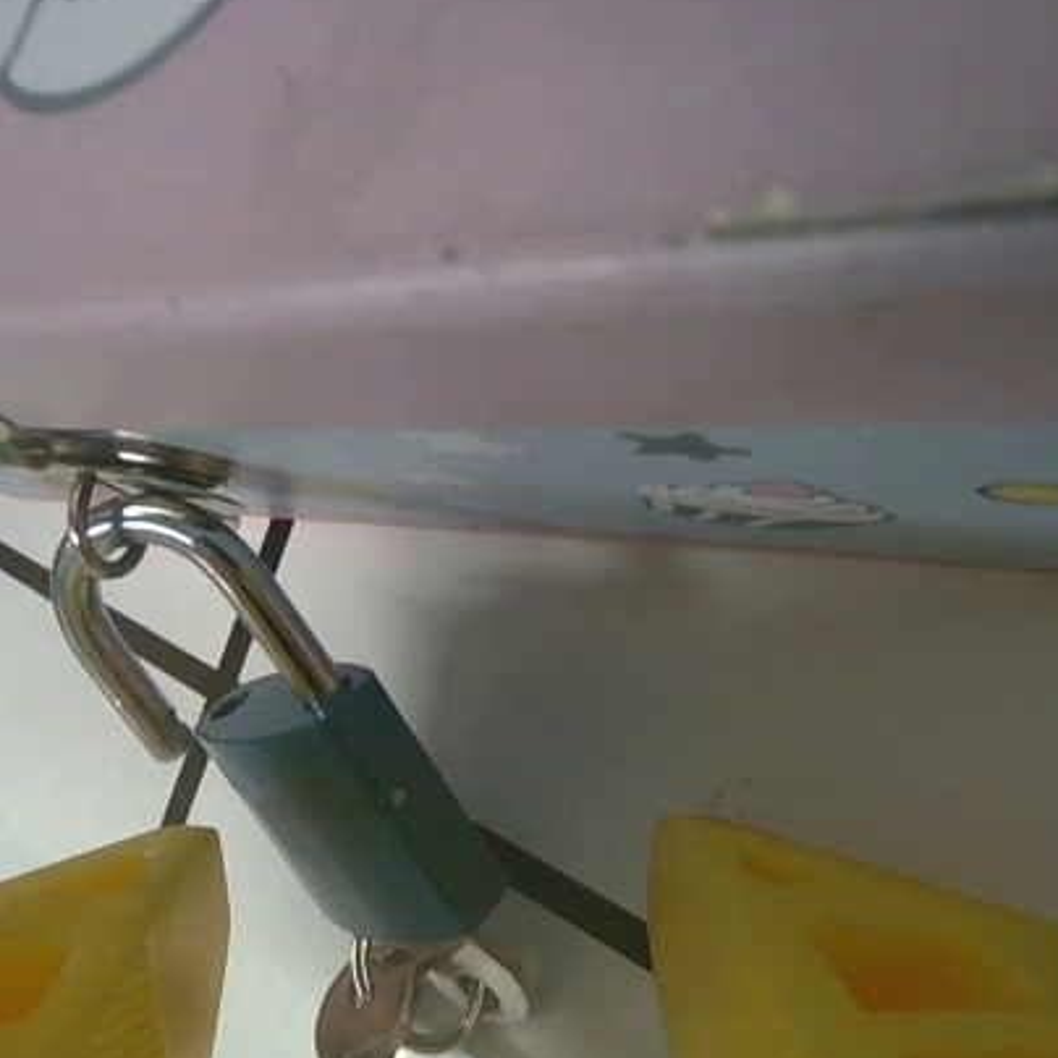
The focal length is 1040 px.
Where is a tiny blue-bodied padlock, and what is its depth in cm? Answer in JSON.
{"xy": [339, 779], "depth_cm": 8.7}
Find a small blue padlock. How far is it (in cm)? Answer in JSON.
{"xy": [307, 739], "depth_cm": 8.6}
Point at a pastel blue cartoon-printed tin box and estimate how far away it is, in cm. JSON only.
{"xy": [779, 202], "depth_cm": 3.2}
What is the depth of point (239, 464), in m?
0.09
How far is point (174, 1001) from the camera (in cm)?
7.8
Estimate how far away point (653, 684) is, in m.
0.10
